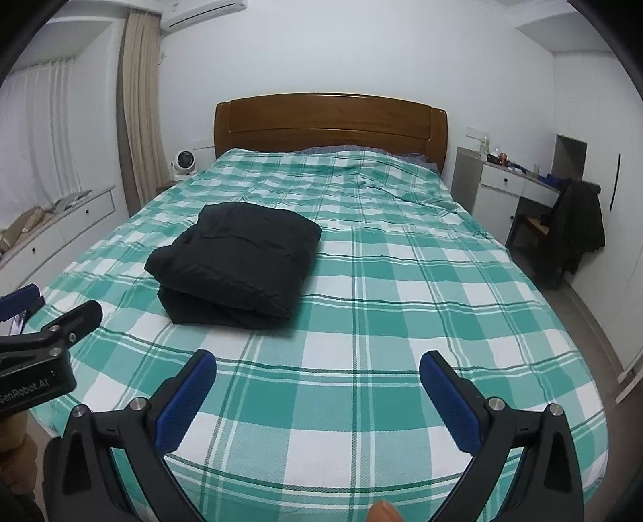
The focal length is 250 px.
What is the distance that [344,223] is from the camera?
2.747ft

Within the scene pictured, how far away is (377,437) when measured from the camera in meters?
0.268

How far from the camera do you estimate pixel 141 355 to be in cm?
34.3

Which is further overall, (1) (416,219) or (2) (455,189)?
(2) (455,189)

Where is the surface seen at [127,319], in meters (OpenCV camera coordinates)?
(-0.407, 0.090, 0.410)

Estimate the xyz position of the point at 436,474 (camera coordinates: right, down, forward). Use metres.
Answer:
(0.152, 0.253, 0.212)

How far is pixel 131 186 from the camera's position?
5.522 feet

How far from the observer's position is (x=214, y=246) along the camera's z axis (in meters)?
0.435

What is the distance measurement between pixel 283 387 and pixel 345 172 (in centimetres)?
135.2

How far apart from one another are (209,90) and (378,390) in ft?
7.872

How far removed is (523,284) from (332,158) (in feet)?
4.269

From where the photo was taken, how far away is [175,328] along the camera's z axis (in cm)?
40.4

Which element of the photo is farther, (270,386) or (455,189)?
(455,189)

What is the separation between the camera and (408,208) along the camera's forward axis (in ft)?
3.382

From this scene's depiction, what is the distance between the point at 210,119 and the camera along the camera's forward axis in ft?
5.627

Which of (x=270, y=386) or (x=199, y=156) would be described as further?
(x=199, y=156)

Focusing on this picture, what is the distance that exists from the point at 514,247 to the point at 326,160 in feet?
6.630
